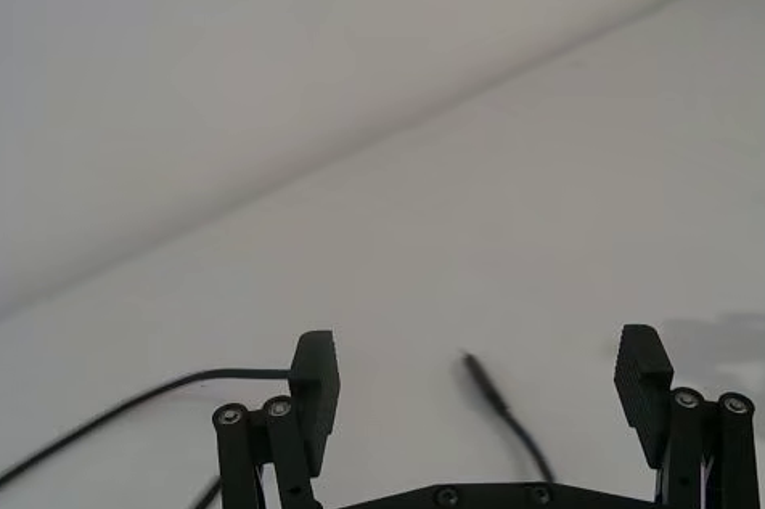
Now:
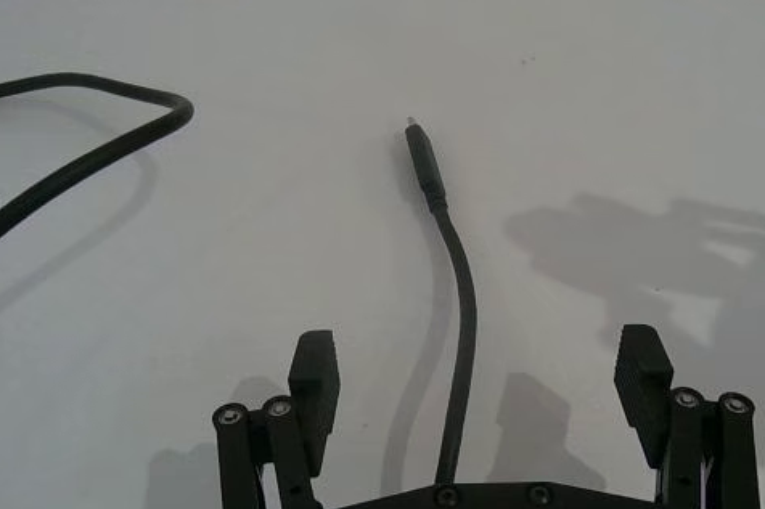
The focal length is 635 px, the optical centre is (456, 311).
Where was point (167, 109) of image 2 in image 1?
hidden
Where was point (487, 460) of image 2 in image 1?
out of view
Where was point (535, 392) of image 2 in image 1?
out of view
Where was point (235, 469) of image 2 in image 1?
on the gripper
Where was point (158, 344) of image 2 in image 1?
out of view
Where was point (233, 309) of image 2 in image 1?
out of view
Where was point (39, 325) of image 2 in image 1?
out of view
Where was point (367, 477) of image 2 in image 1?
out of view
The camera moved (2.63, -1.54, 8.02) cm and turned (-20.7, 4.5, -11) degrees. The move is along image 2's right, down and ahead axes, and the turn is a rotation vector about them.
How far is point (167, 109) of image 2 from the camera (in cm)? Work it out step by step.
Same point in image 1: hidden, so can't triangulate
Estimated depth: about 27.6 cm
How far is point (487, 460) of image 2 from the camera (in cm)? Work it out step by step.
Same point in image 1: out of view, so can't triangulate
Estimated depth: about 20.9 cm
